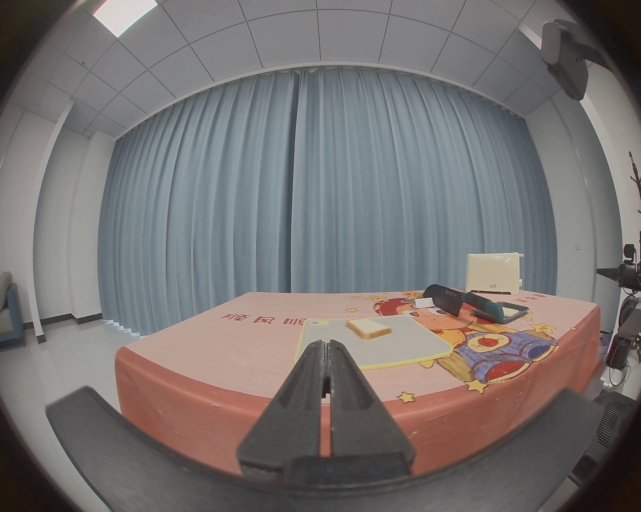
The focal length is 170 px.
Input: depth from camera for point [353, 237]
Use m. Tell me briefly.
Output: Seen from the camera, point [353, 237] lies at a depth of 1.17 meters.
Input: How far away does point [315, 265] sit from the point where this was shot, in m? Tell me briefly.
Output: Point [315, 265] sits 1.20 meters from the camera.
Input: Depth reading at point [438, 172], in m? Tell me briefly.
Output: The z-distance from the camera to point [438, 172] is 1.16 meters.
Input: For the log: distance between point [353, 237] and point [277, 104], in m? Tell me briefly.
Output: Point [277, 104] lies at a distance from point [353, 237] of about 1.40 meters.
